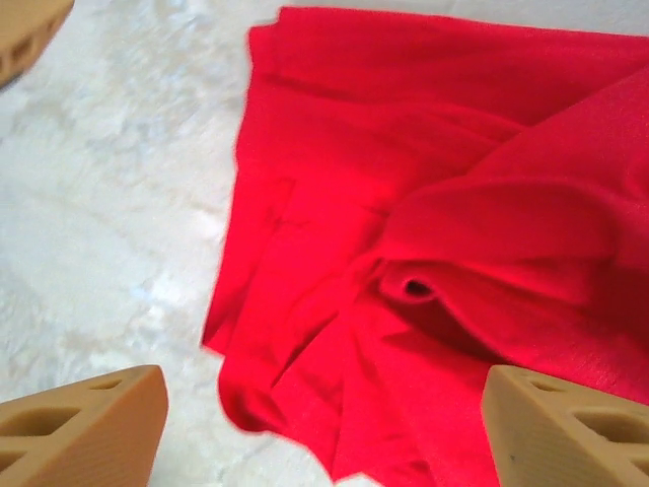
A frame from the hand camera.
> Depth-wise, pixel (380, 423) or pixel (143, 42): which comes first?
pixel (380, 423)
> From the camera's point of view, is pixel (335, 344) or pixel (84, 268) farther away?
pixel (84, 268)
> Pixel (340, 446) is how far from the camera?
around 215mm
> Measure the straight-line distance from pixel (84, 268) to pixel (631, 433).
around 315mm
